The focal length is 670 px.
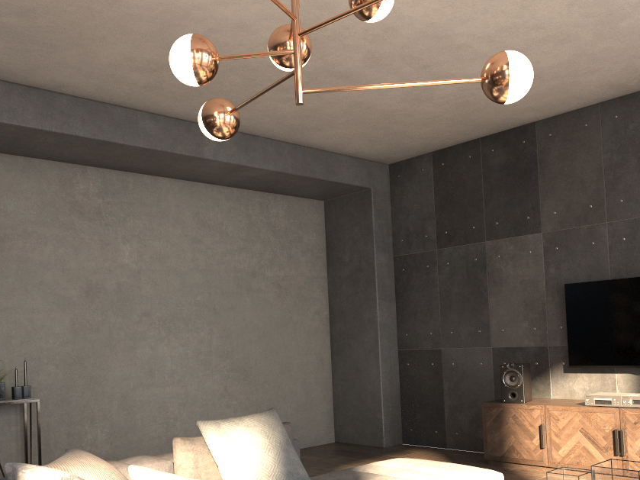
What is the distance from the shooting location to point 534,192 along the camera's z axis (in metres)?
6.23

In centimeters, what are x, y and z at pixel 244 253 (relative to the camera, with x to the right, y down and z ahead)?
(-78, 14, 694)

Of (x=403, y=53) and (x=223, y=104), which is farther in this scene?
(x=403, y=53)

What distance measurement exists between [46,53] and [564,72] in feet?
11.9

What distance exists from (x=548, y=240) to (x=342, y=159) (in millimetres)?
2201

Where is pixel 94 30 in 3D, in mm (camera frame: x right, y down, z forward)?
(-1335, -1234, 4138)

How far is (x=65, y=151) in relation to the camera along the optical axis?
17.9 feet

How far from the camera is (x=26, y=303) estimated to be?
17.6ft

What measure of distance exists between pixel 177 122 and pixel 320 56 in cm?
160

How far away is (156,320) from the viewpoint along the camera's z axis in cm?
613

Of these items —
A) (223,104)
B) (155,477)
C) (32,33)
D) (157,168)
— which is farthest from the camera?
(157,168)

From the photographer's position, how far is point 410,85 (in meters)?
2.61

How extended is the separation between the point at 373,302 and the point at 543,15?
11.8ft

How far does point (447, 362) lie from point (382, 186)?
202cm

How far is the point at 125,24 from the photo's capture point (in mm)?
4086

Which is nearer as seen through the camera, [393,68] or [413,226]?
[393,68]

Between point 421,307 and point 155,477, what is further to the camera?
point 421,307

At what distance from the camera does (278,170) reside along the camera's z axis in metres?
6.41

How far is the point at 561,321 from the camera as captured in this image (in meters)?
5.93

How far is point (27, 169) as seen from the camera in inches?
218

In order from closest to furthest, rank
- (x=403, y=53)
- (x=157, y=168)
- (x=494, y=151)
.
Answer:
(x=403, y=53), (x=157, y=168), (x=494, y=151)

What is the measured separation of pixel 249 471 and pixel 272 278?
3.89 m

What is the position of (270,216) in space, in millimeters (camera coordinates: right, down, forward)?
(-529, -247, 7247)
